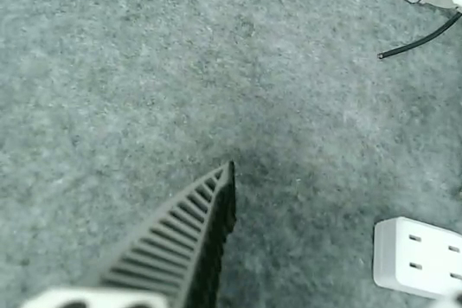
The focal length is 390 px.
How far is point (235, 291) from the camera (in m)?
0.158
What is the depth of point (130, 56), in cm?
18.6
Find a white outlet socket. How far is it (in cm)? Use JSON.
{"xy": [424, 255], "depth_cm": 17.4}
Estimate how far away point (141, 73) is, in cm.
18.4
